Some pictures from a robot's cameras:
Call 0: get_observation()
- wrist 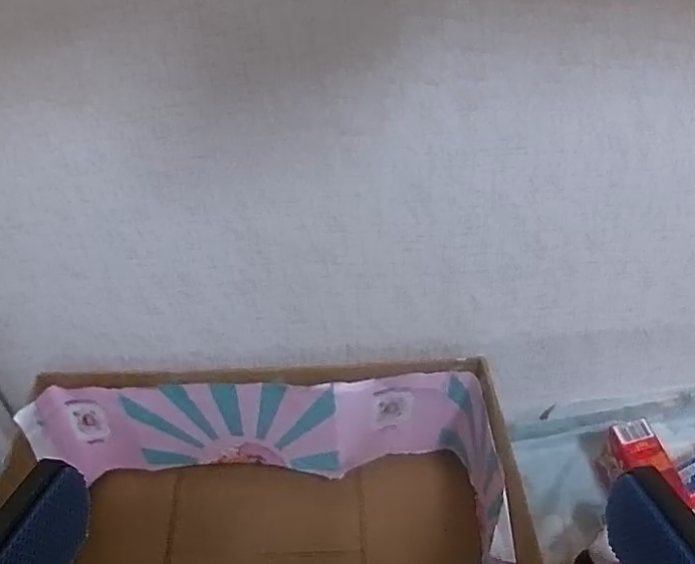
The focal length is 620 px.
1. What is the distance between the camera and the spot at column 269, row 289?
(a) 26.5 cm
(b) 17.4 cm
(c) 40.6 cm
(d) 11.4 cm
(c)
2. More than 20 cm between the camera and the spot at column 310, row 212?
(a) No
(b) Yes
(b)
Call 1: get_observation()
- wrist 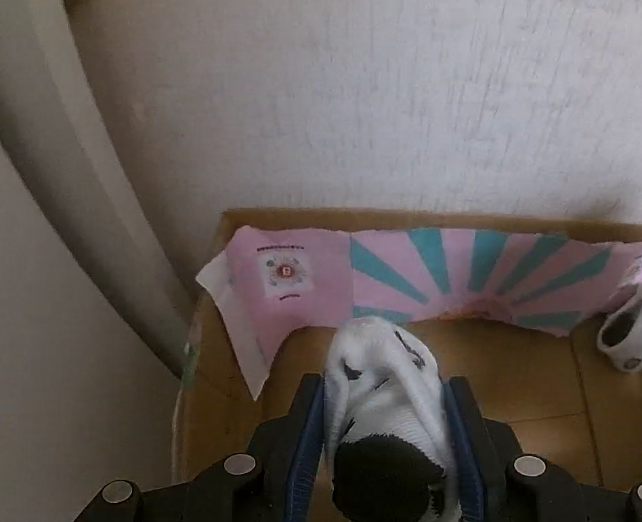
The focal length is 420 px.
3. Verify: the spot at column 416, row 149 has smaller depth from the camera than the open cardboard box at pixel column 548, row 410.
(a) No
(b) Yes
(b)
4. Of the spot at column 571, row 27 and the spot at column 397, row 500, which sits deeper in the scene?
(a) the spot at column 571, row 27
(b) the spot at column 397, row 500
(a)
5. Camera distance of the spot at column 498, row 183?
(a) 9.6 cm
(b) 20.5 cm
(b)
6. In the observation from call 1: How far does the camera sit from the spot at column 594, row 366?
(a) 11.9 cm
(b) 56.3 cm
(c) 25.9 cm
(c)
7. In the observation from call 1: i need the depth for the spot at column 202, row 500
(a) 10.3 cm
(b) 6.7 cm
(b)
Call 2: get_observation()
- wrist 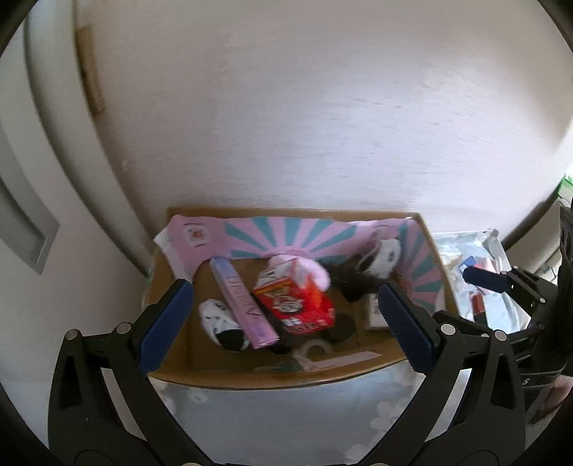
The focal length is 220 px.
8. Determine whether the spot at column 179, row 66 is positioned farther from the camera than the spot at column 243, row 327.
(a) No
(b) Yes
(a)
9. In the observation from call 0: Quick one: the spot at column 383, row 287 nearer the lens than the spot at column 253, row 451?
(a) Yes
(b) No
(a)
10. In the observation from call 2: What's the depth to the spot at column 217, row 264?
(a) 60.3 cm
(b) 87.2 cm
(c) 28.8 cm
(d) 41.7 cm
(c)
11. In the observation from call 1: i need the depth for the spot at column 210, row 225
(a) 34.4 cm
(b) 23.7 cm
(b)
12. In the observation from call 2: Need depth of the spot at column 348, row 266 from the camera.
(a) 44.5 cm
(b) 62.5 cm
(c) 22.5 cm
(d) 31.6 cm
(d)
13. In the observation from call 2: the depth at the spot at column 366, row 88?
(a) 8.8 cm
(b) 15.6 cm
(b)
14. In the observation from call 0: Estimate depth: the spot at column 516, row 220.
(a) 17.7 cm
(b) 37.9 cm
(b)
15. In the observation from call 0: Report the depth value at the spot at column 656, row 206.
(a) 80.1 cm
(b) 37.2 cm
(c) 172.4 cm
(b)
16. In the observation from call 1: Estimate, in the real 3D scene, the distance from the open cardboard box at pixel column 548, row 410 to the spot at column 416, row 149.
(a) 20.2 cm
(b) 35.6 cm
(a)
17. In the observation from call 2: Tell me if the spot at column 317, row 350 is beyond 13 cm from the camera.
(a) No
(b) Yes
(b)
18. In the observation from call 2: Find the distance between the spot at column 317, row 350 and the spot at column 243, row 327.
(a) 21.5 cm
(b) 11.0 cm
(b)
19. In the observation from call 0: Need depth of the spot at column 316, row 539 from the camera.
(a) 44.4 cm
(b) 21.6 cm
(a)
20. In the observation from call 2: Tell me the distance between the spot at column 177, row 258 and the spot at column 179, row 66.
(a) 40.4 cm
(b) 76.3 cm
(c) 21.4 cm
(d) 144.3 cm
(c)
